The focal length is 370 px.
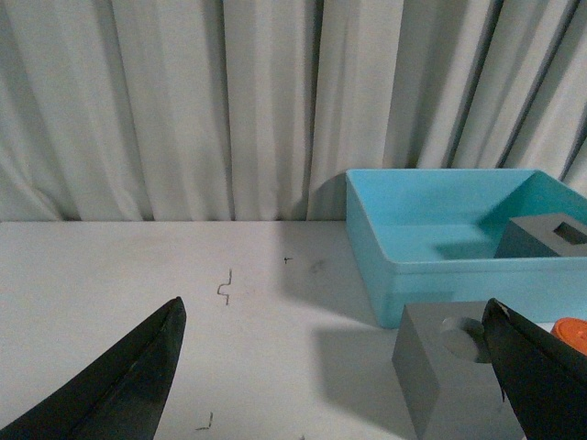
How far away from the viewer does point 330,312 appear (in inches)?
17.47

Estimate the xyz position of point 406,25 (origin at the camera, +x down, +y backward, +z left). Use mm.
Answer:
(-257, -466, -146)

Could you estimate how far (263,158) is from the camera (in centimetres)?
54.6

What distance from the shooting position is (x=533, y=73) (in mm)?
498

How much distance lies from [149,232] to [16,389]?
0.28 m

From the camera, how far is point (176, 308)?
94mm

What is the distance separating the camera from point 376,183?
1.857 ft

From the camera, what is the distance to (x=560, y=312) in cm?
42.1

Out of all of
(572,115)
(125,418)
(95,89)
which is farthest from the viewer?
(572,115)

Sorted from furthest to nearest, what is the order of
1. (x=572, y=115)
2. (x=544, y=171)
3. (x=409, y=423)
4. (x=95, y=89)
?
(x=544, y=171) → (x=572, y=115) → (x=95, y=89) → (x=409, y=423)

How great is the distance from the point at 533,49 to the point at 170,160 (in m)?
0.52

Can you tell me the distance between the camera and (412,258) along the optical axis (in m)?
0.54

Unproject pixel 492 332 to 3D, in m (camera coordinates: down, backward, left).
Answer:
(0.028, -0.096, -0.053)

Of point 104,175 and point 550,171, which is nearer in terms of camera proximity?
point 104,175

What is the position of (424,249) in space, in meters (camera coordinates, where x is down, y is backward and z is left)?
(0.037, -0.553, -0.198)

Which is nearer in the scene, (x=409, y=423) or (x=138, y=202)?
(x=409, y=423)

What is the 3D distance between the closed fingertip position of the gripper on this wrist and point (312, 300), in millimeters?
367

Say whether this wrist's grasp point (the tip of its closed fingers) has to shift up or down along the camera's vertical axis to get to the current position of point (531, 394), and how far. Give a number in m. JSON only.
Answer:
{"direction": "down", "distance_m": 0.017}

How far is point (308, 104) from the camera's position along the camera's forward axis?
1.676ft

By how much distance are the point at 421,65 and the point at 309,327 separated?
0.38 meters

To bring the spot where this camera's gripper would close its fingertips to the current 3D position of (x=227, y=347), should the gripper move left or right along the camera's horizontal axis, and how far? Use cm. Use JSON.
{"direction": "left", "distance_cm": 8.0}

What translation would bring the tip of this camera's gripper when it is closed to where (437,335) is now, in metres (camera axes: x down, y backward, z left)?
(0.071, -0.206, -0.113)

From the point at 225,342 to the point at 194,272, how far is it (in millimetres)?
134

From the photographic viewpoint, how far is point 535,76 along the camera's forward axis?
19.79 inches

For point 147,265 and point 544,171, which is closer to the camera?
point 147,265

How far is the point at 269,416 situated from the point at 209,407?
0.06 metres

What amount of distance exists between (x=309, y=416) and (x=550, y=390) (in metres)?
0.29
